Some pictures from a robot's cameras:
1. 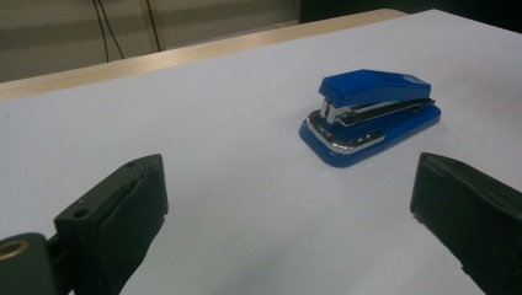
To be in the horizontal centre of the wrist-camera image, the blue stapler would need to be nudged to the left.
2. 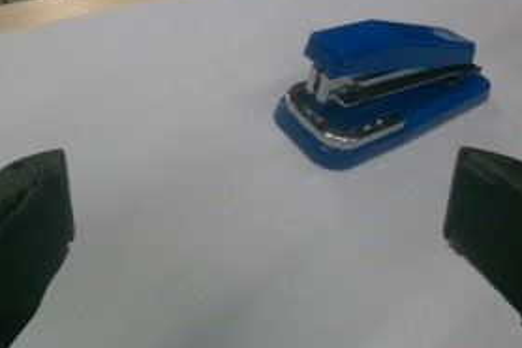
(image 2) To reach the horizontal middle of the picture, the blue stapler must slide left.
